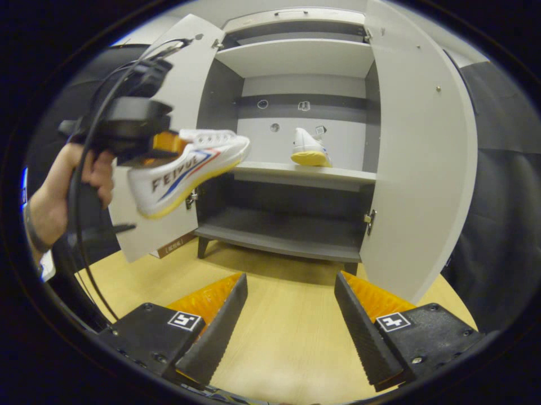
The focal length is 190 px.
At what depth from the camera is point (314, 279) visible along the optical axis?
1.595ft

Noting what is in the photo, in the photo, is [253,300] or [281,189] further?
[281,189]

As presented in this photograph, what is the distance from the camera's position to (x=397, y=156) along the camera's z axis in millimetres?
254

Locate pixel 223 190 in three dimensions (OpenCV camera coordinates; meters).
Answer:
(-0.175, -0.052, 0.680)

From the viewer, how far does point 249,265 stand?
0.566 meters

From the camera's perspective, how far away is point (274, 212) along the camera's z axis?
70.3 cm

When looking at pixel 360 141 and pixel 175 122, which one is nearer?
pixel 175 122

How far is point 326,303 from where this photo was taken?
38.3 cm

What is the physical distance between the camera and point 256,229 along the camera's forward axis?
554 millimetres

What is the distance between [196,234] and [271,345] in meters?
0.405

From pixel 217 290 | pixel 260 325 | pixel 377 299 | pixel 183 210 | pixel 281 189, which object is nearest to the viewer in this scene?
pixel 377 299

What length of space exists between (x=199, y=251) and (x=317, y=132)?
2.067 ft

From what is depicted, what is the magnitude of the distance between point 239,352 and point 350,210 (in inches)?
24.53

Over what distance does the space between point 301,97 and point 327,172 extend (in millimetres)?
426

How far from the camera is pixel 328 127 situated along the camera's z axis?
57.7cm

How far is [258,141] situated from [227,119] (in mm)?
154

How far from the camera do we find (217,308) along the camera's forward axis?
8.9 cm

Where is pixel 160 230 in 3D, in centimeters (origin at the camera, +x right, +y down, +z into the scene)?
(-27.6, 7.2, 40.1)

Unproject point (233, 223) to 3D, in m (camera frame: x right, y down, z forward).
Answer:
(-0.123, 0.074, 0.596)

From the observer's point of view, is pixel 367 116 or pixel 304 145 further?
pixel 367 116

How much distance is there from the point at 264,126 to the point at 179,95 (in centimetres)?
36.3

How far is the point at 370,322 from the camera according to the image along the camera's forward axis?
0.211 ft

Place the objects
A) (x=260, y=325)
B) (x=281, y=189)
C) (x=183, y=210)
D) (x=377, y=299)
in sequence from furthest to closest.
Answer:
(x=281, y=189)
(x=183, y=210)
(x=260, y=325)
(x=377, y=299)
